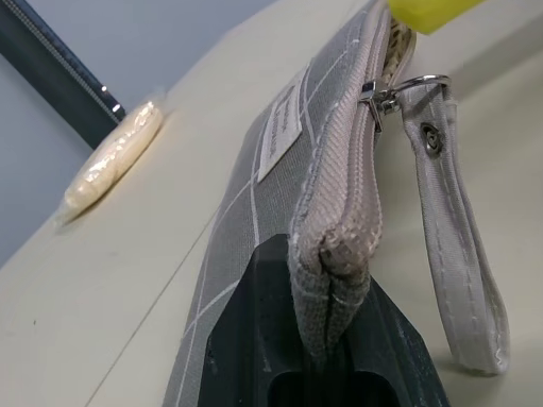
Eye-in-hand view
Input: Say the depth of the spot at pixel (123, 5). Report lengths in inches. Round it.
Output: 33 inches
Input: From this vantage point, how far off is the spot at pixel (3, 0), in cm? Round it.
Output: 71 centimetres
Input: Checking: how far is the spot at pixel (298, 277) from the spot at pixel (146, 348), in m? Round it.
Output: 0.17 metres
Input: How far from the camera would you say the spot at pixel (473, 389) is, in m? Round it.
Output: 0.10 metres
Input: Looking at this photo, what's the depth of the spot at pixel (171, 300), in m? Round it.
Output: 0.22 metres
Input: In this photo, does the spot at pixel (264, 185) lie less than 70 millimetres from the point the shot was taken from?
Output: no
